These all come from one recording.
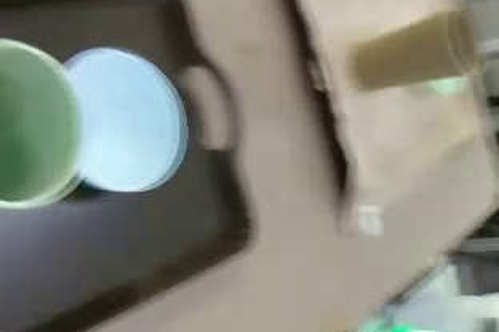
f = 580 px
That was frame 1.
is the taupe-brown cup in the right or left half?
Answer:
Right.
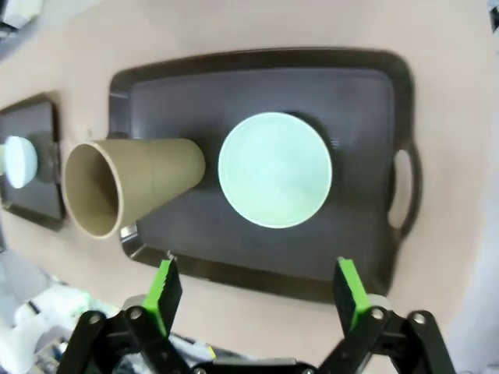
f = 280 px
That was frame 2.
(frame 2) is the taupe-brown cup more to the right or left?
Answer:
Left.
